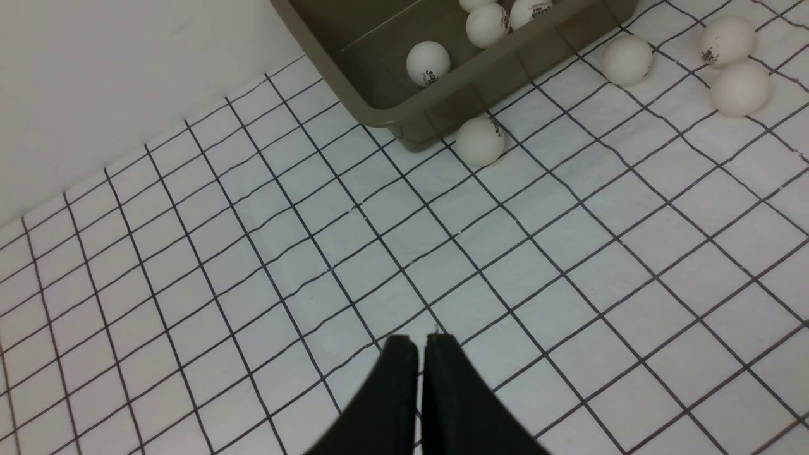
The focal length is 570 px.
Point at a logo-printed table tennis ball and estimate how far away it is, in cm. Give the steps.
Position in the image: (428, 57)
Opposite edges: (408, 74), (445, 50)
Span in the image = √((445 − 408)² + (74 − 50)²) = 44 px
True span ≈ 4.0 cm
Distance = focal length × true span ÷ span in the image = 570 × 4.0 ÷ 44 = 51.8 cm
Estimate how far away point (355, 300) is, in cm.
44.8
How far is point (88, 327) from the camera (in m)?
0.50
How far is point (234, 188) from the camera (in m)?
0.54
